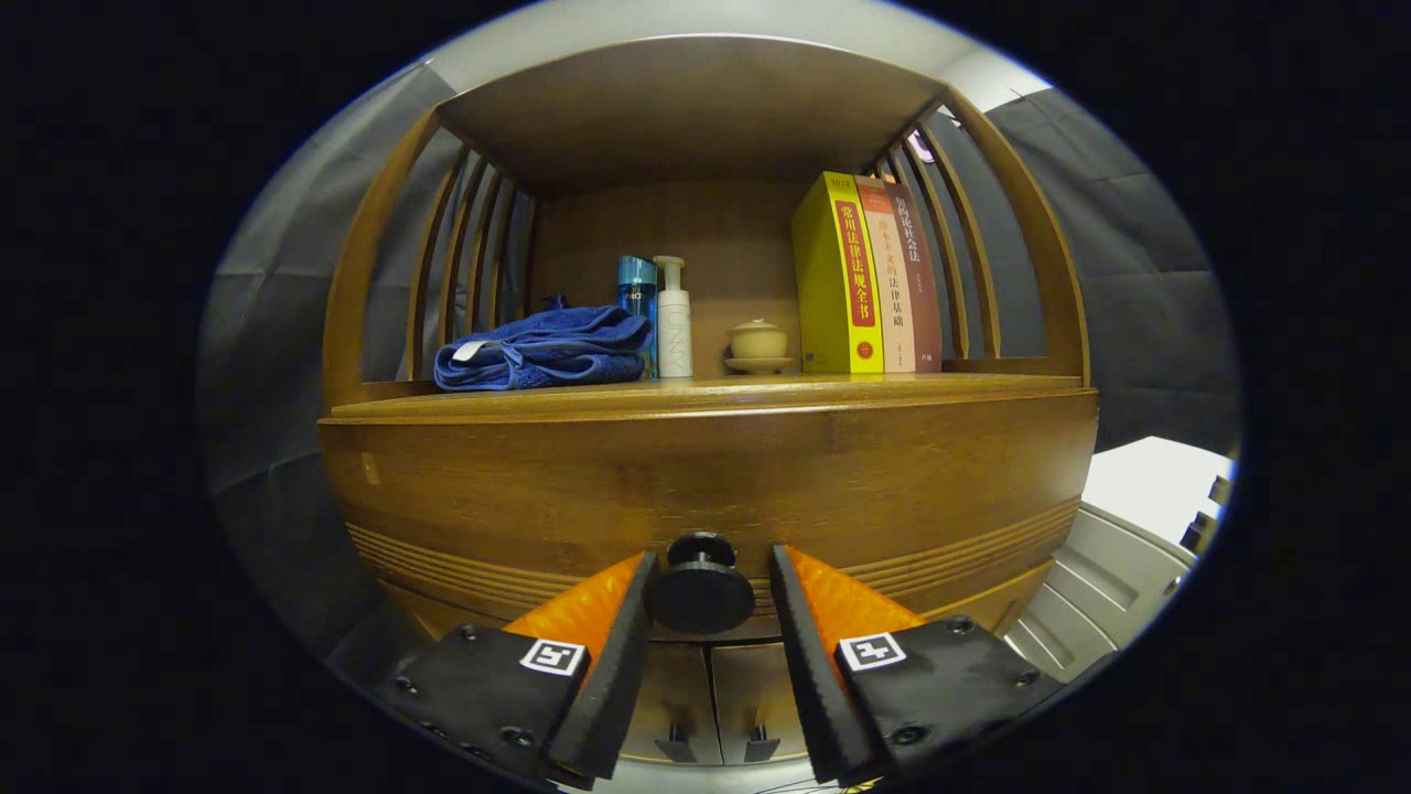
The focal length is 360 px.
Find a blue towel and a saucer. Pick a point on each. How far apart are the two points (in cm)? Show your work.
Blue towel: pixel (570, 345), depth ≈ 25.6 cm
Saucer: pixel (752, 365), depth ≈ 43.8 cm
Difference across the image ≈ 15.6 cm
Depth difference = 43.8 - 25.6 = 18.2 cm
Distance = sqrt(difference across the image^2 + depth difference^2) = sqrt(15.6^2 + 18.2^2) = 24.0 cm
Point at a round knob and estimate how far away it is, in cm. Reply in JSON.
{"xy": [698, 593], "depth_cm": 12.3}
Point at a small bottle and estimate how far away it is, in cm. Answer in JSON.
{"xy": [634, 268], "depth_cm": 42.1}
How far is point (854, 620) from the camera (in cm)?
8.6
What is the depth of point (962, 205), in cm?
24.5
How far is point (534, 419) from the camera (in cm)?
15.0
